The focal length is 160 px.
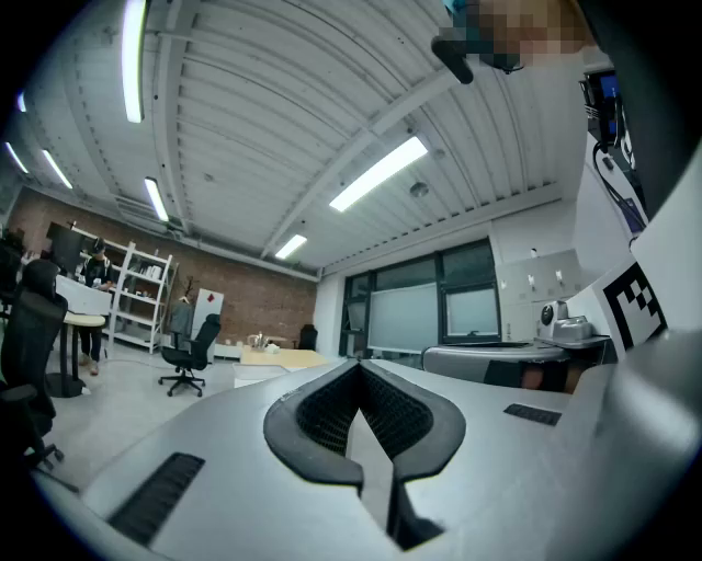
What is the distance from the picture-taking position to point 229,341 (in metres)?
3.349

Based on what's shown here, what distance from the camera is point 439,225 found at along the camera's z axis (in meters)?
2.516

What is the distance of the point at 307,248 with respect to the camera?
12.683 ft

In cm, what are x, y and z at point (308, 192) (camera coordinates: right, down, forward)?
(-59.4, -107.6, 189.8)

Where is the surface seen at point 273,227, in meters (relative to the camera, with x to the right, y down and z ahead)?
(-1.646, -1.015, 3.034)

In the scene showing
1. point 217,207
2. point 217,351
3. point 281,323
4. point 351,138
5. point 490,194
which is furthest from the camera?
point 281,323

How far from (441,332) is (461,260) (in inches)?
50.70

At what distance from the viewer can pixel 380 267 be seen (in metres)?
3.963

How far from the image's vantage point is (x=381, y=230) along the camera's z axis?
295.5 centimetres

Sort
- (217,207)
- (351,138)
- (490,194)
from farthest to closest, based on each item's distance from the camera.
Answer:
(217,207), (490,194), (351,138)

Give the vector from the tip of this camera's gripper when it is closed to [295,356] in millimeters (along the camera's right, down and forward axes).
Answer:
(-733, 889, 1701)

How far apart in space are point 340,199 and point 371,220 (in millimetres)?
1002

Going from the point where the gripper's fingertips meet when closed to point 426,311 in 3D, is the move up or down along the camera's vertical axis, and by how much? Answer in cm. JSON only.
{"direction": "down", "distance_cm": 54.7}

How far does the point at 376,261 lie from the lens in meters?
3.618

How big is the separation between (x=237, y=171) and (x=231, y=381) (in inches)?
128.43

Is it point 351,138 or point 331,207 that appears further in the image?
point 331,207

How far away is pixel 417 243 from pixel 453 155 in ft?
5.309

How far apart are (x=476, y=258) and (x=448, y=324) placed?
121.1cm

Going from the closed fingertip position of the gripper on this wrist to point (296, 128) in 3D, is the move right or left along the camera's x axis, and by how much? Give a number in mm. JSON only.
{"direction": "left", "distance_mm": 596}

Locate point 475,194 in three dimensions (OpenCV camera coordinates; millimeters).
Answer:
(1601, -1128, 1810)

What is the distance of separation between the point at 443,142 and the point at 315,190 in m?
1.512

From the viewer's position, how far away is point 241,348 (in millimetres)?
3492

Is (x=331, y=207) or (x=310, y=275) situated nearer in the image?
(x=331, y=207)

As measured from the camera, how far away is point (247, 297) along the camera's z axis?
3858 mm

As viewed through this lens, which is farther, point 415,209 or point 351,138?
point 415,209

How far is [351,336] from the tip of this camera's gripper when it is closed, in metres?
4.400

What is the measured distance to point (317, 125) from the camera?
123.4 centimetres
